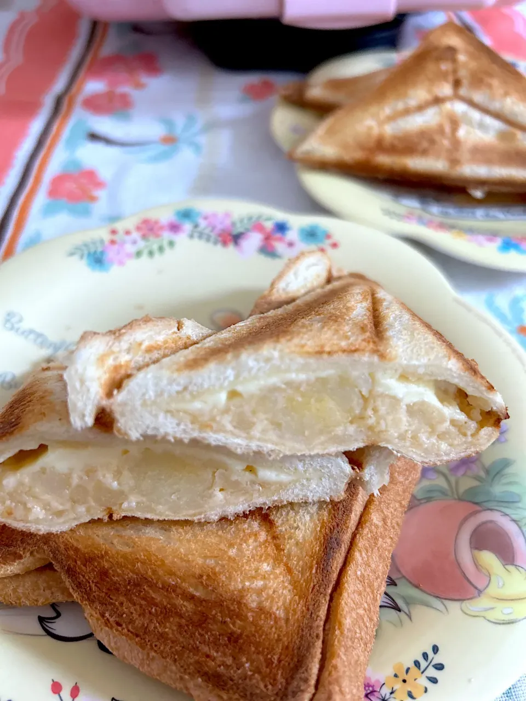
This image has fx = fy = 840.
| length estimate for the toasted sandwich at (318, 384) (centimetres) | 8 |
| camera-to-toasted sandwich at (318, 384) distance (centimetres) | 19 |
